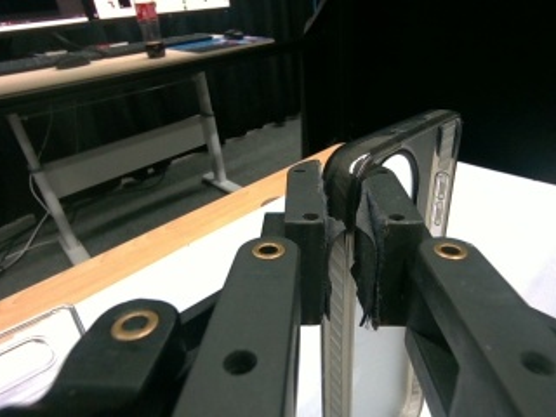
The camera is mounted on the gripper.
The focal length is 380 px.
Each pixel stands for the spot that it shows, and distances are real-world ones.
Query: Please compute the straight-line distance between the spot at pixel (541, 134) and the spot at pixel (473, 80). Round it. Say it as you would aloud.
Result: twenty-six centimetres
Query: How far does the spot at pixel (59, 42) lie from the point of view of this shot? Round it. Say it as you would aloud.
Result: one hundred forty-three centimetres
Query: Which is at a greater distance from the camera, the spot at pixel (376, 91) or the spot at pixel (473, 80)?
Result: the spot at pixel (376, 91)
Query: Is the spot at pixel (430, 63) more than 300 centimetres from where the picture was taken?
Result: no
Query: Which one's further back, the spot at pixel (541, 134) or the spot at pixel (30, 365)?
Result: the spot at pixel (541, 134)
